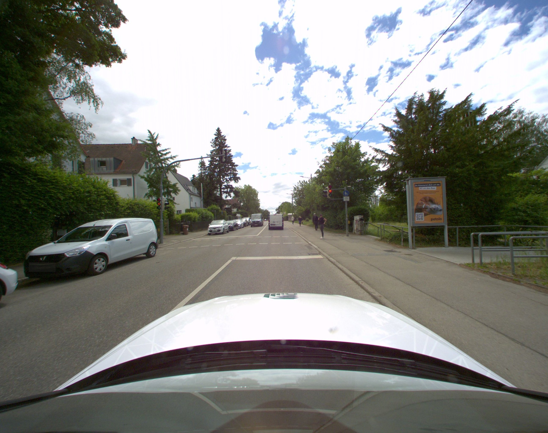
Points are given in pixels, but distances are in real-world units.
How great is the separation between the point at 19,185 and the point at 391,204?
16.6 m

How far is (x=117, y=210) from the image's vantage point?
12047 mm

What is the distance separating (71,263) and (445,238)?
13.2 m

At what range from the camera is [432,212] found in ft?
28.0

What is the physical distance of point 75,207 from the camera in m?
9.34

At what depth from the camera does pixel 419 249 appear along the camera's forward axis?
328 inches

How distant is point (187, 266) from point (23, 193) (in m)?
6.71

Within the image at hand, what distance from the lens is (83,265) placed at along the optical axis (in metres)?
5.98

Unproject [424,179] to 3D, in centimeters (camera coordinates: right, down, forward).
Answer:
(609, -148, 853)

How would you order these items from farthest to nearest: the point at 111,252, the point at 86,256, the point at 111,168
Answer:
the point at 111,168 → the point at 111,252 → the point at 86,256

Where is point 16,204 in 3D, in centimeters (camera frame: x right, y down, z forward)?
(-928, -38, 727)

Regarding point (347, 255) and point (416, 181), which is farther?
point (416, 181)

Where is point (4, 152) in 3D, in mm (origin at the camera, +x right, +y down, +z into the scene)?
(-8969, -2045, 6740)

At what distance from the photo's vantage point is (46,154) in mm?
7469

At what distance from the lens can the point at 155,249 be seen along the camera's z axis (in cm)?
945

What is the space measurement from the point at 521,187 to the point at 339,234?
76.6ft

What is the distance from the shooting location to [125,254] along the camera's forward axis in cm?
764

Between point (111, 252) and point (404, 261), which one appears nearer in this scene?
point (404, 261)

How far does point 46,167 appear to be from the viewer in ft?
27.0

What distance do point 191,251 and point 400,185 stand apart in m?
11.1

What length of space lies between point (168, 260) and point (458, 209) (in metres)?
12.3

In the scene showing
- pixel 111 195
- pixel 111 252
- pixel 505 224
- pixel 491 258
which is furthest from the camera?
pixel 111 195

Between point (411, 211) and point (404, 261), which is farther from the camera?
point (411, 211)
